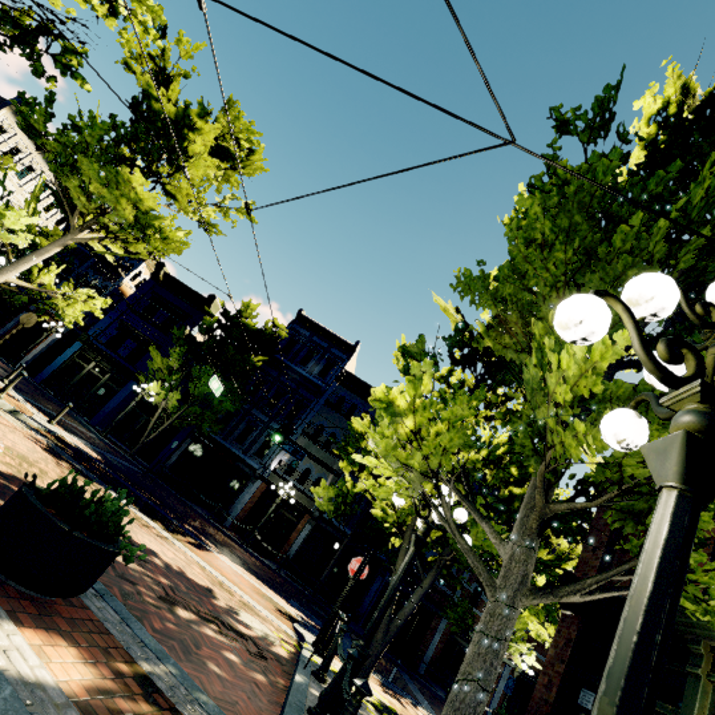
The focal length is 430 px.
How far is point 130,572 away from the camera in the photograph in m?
6.24

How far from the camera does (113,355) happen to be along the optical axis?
29622 mm

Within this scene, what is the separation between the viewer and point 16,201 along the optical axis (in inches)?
1308

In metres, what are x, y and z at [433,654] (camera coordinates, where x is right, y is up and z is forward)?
(4.22, -16.21, 23.10)

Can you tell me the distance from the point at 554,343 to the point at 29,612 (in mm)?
4651

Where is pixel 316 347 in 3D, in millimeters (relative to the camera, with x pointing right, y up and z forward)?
(-2852, 703, 30846)

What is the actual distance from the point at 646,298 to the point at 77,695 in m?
4.10

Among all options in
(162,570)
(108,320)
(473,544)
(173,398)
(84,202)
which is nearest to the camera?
(162,570)

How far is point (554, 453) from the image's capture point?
426 cm

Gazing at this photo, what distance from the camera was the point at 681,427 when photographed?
1.76m

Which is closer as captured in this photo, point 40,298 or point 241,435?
point 40,298

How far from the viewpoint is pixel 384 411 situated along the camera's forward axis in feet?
16.1

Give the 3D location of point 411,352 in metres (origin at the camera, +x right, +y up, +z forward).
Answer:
(1.43, 0.11, 11.01)

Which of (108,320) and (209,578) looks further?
(108,320)

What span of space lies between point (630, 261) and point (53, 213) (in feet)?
145

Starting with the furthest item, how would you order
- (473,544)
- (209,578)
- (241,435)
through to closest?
(241,435) → (209,578) → (473,544)

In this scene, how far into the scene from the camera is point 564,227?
4510 mm

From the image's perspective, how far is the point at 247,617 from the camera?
8.46m

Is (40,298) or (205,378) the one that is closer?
(40,298)

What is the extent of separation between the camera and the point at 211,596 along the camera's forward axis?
321 inches

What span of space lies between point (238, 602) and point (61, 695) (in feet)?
24.0

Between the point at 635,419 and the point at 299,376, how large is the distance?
2787cm

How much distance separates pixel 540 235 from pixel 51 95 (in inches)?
442
